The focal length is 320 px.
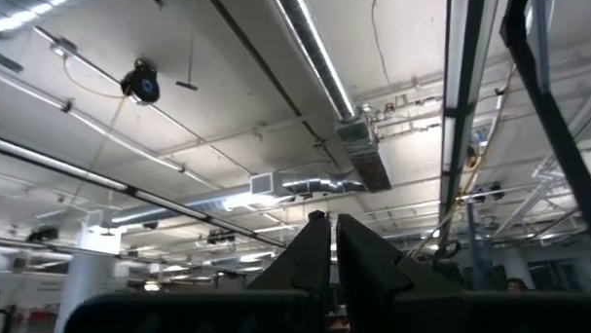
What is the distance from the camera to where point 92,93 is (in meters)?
2.47

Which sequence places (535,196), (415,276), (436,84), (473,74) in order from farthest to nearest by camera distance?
(535,196) > (436,84) > (473,74) > (415,276)

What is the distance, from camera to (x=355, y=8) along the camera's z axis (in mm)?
1973

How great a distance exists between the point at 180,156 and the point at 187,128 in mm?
479

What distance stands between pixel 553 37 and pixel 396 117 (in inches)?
49.76

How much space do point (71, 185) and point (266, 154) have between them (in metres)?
2.29

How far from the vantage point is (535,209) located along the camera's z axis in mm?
4400

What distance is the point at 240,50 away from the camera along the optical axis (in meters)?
2.22

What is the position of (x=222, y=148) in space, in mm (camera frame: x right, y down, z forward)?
(-738, -181, 3227)

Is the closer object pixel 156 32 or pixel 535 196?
pixel 156 32

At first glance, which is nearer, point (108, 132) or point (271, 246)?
point (108, 132)

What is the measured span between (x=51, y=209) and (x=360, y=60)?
4205 mm

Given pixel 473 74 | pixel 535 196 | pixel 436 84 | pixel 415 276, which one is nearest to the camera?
pixel 415 276

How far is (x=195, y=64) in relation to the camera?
2.31 metres

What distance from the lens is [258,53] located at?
2.26m

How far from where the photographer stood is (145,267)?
15.736 feet

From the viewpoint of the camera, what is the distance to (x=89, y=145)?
118.24 inches

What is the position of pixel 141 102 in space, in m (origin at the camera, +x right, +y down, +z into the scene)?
(-1.114, -0.461, 2.315)

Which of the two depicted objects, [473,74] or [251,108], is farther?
[251,108]

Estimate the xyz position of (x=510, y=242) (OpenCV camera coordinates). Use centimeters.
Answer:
(324.6, 115.4, 460.0)

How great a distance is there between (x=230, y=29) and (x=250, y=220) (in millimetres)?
3235

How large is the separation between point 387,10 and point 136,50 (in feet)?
5.53

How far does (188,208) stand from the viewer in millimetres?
3818
